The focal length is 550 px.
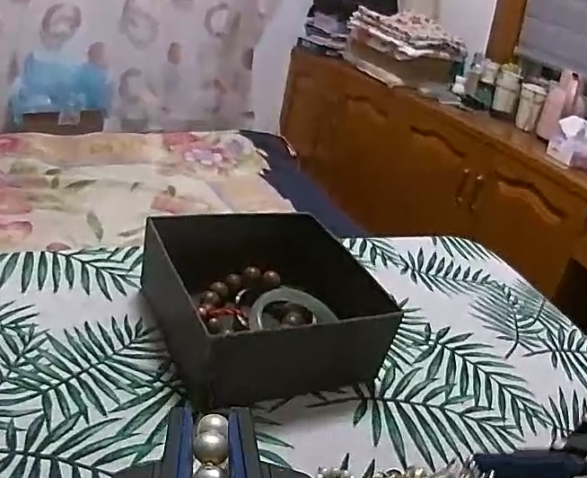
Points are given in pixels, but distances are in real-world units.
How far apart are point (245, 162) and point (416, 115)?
0.630 m

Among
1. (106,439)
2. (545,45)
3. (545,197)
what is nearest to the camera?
(106,439)

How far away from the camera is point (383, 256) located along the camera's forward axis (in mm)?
516

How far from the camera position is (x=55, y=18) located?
1836 mm

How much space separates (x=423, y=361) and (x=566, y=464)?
16.2 centimetres

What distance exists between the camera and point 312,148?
2303 mm

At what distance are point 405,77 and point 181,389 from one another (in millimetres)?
1744

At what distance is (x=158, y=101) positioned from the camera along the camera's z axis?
7.060 ft

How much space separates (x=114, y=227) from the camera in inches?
41.66

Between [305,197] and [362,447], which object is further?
[305,197]

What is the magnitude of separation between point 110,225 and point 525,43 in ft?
5.482

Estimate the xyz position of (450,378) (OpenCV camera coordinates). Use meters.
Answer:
(0.114, 0.097, 0.375)

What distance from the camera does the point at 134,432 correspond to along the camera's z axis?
0.271 metres

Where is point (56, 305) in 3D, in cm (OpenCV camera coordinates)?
(-15.8, 4.4, 34.5)

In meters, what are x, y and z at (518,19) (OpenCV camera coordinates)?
(0.878, -0.841, 1.877)

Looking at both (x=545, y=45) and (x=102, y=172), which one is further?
(x=545, y=45)

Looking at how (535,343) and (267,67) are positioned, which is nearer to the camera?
(535,343)

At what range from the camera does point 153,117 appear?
2171mm

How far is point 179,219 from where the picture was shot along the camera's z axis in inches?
14.50

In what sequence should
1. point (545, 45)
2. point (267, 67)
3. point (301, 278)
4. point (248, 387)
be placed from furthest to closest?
1. point (267, 67)
2. point (545, 45)
3. point (301, 278)
4. point (248, 387)

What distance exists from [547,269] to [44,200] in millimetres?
1251

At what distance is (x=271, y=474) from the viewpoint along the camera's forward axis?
0.097 meters

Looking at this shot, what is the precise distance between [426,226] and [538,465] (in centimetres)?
155.4
